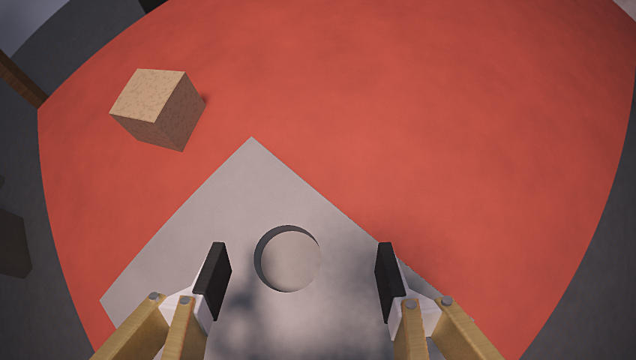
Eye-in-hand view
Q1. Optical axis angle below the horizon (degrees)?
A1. Approximately 67 degrees.

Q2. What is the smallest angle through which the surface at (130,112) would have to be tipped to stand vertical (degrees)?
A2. Approximately 90 degrees.

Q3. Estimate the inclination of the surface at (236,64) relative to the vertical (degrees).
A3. Approximately 90 degrees.

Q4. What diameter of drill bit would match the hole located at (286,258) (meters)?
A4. Approximately 0.05m.

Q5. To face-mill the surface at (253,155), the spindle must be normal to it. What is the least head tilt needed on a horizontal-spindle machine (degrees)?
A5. Approximately 90 degrees.

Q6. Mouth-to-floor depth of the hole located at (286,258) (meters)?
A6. Approximately 0.02m.

